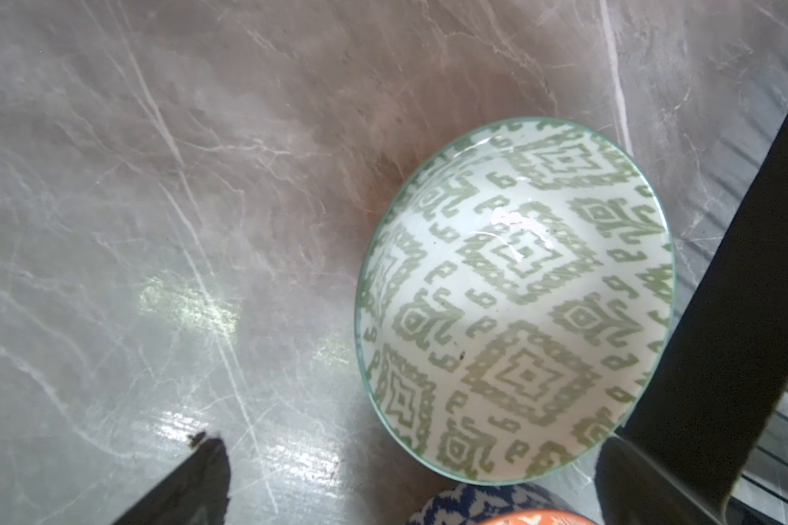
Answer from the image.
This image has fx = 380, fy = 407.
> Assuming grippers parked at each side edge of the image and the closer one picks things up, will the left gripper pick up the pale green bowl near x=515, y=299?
no
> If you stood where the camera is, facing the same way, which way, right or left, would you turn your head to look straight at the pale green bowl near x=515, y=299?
right
